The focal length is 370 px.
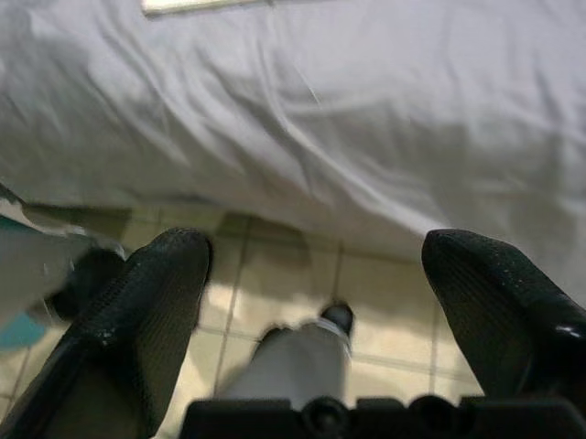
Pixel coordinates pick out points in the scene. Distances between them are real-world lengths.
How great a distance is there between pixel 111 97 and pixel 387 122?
236 mm

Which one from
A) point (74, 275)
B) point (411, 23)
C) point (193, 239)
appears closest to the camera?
point (193, 239)

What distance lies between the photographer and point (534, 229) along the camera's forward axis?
13.43 inches

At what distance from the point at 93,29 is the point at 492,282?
0.352 meters

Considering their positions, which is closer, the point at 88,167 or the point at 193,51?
the point at 193,51

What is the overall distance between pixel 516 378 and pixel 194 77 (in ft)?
0.986

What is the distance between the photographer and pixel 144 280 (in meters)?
0.070

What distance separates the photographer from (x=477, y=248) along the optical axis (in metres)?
0.080

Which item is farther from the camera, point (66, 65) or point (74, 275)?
point (74, 275)

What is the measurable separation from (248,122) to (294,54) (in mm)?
65

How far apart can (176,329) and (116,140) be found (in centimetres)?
33.6

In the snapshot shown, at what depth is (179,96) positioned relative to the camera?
307 mm

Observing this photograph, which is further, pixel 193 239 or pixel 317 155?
pixel 317 155

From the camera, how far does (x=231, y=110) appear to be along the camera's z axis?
0.308 m

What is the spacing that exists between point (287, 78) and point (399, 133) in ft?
0.330

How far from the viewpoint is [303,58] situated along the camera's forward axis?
11.27 inches

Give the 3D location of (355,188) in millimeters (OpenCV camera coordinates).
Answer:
(57, -25, 339)

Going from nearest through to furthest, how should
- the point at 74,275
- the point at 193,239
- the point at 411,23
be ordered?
the point at 193,239, the point at 411,23, the point at 74,275

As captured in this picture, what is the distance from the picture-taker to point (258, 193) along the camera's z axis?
399 mm

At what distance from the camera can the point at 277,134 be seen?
315mm

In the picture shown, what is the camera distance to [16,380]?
28.12 inches

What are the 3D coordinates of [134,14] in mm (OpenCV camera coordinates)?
(-130, -166, 303)

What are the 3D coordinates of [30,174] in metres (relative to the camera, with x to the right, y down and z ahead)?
(-0.318, -0.051, 0.448)
